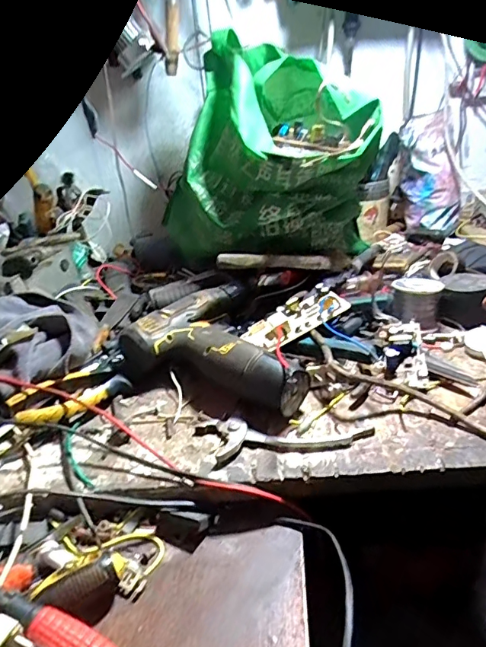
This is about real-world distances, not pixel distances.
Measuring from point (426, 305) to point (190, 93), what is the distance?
1.800ft

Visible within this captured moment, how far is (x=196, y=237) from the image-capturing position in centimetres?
63.2

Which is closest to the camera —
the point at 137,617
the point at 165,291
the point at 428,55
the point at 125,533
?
the point at 137,617

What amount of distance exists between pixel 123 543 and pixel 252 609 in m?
0.113

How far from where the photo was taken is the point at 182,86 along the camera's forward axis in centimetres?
78.8

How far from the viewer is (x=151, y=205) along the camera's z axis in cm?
83.5

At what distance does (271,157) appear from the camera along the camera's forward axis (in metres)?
0.510

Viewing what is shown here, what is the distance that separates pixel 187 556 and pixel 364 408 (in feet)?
0.643

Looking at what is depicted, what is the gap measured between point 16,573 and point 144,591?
87 mm

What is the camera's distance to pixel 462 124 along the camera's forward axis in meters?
0.923

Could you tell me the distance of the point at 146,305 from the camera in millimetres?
630

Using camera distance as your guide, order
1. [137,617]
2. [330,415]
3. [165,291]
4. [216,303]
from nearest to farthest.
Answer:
[137,617] < [330,415] < [216,303] < [165,291]

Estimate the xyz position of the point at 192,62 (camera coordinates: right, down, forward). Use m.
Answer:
(-0.076, -0.390, 0.702)

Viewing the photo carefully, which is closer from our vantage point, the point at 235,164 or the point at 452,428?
the point at 452,428

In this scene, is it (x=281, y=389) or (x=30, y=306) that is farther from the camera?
(x=30, y=306)

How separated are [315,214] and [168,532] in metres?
0.395

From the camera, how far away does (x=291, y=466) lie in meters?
0.374

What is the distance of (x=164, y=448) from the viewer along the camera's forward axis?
0.405m

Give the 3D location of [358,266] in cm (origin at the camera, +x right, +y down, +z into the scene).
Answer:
(15.2, -7.5, 62.0)

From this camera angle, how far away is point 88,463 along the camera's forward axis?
39.9cm

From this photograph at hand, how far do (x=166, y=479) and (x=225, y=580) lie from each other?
0.285ft

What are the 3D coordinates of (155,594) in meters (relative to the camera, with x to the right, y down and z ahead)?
(-0.060, 0.186, 0.322)

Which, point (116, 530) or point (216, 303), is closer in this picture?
point (116, 530)
